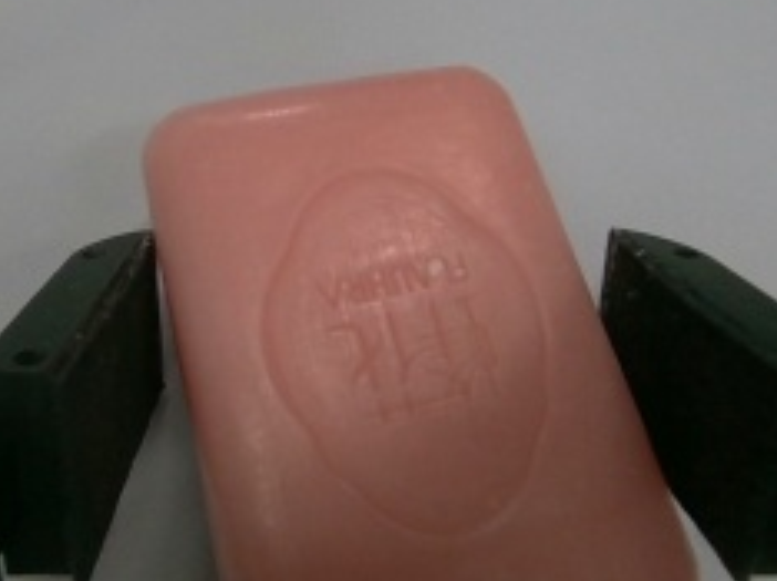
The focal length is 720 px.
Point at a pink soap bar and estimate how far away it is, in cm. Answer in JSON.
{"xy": [436, 493], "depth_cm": 7.7}
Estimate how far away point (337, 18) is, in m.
0.14
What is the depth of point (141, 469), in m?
0.10
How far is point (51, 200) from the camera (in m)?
0.12
